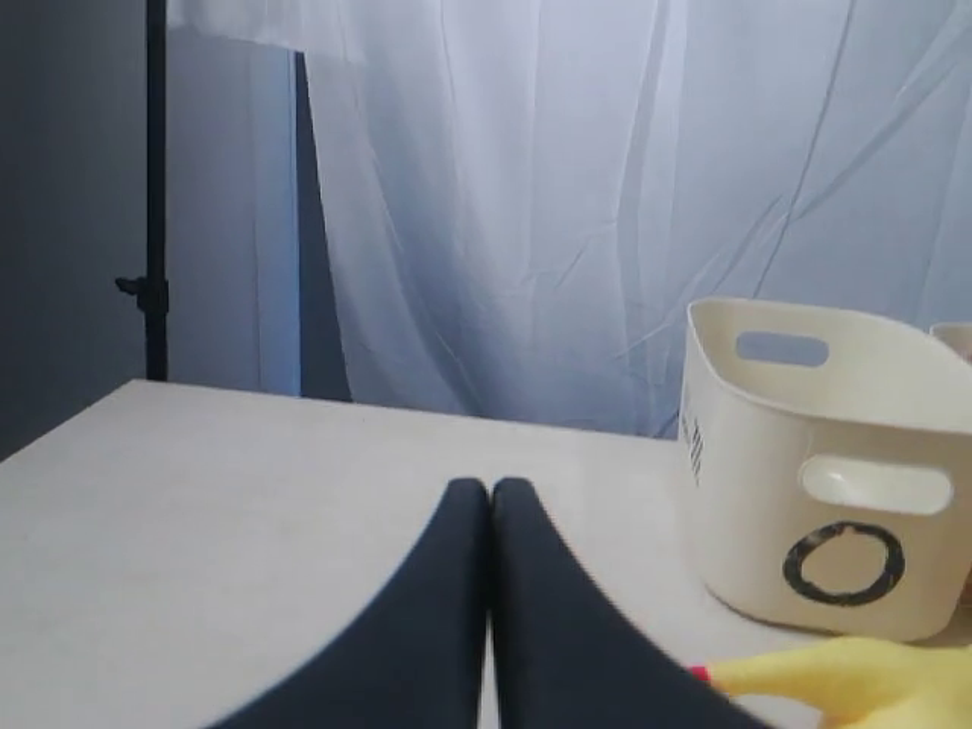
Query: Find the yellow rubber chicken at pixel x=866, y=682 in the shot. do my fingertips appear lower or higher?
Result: Higher.
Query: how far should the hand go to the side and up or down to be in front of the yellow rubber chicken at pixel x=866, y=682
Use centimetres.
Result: right by 15.5 and down by 17.2
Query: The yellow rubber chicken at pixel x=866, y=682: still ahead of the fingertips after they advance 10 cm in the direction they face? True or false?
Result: True.
